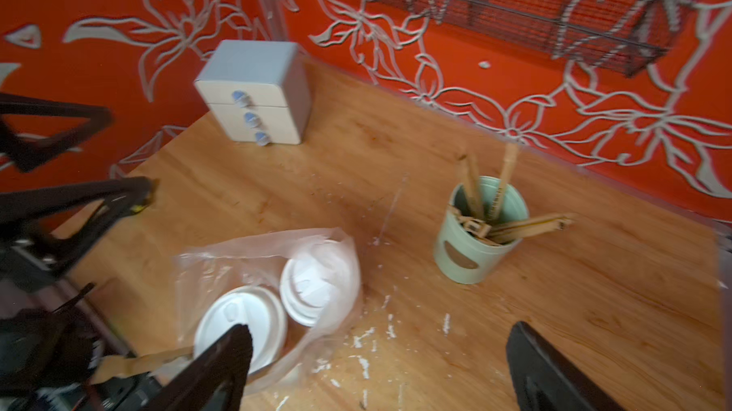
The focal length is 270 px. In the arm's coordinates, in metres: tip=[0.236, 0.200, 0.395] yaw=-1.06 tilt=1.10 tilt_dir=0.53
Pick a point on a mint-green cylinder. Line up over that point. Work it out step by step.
Mint-green cylinder: at (465, 258)
Spot straight below the gripper: (390, 384)
Offset right in the image ≈ 0.112 m
Offset up in the image ≈ 0.138 m
Image right, in the arm's axes = (cos(yaw), sin(yaw)) = (cos(-1.06), sin(-1.06)) = (0.489, -0.872)
Image up, in the arm's axes = (-sin(yaw), cos(yaw)) = (0.872, 0.489)
Move = offset right × image right + offset up × image up = 0.112 × (0.489, -0.872) + 0.138 × (0.872, 0.489) = (0.175, -0.030) m
Target = tip + move = (0.236, 0.200) + (0.175, -0.030) = (0.411, 0.170) m
Length of the move = √(0.175² + (-0.030)²) = 0.178 m
Already lined up (within 0.02 m)? 0.178 ≥ 0.02, so no
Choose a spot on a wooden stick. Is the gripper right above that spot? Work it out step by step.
Wooden stick: at (497, 211)
Spot straight below the gripper: (390, 384)
Offset right in the image ≈ 0.169 m
Offset up in the image ≈ 0.201 m
Image right, in the arm's axes = (cos(yaw), sin(yaw)) = (cos(-1.06), sin(-1.06)) = (0.489, -0.872)
Image up, in the arm's axes = (-sin(yaw), cos(yaw)) = (0.872, 0.489)
Move = offset right × image right + offset up × image up = 0.169 × (0.489, -0.872) + 0.201 × (0.872, 0.489) = (0.258, -0.049) m
Target = tip + move = (0.236, 0.200) + (0.258, -0.049) = (0.494, 0.151) m
Length of the move = √(0.258² + (-0.049)²) = 0.263 m
Lined up (within 0.02 m)? 0.263 ≥ 0.02, so no
